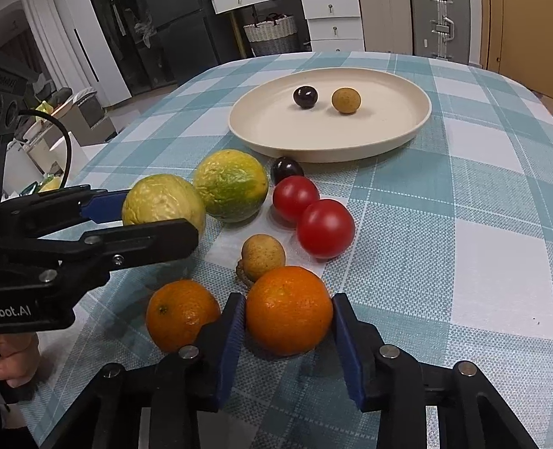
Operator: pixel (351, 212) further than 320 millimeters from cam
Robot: no
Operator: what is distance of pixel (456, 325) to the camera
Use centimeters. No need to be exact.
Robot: Roughly 10 centimeters from the viewpoint.
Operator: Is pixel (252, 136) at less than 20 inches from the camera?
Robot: yes
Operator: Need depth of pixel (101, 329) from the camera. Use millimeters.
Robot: 146 millimeters, roughly.
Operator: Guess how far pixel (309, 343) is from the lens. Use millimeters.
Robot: 101 millimeters.
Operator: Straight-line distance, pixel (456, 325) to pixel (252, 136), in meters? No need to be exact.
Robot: Roughly 0.23 meters.
